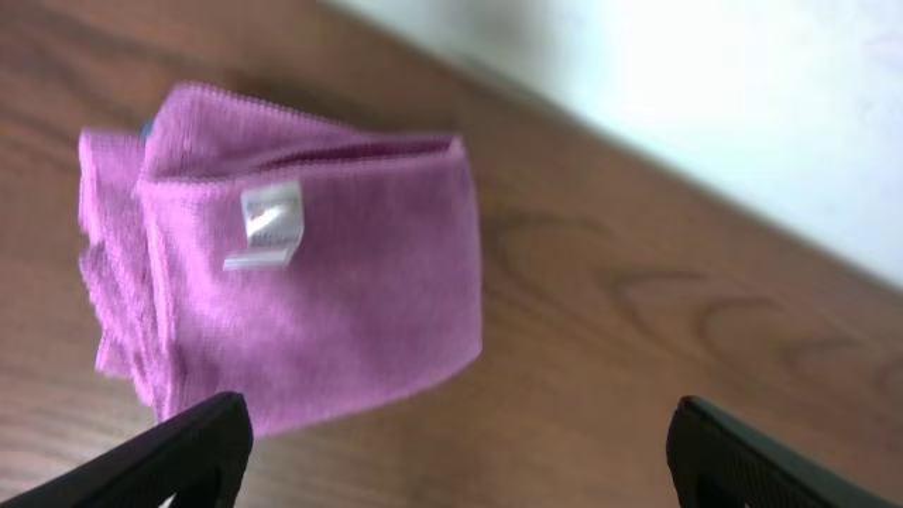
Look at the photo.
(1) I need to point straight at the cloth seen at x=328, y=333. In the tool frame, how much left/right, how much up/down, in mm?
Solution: To line the gripper up with the cloth seen at x=328, y=333 in its own frame, it should move 48 millimetres left and 33 millimetres down.
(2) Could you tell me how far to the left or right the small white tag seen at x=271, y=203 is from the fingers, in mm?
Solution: 63 millimetres left to line up with the small white tag seen at x=271, y=203.
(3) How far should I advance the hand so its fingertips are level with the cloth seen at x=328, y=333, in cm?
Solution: About 7.5 centimetres.
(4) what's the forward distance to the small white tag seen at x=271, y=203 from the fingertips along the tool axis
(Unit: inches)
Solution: Estimated 3.1 inches.
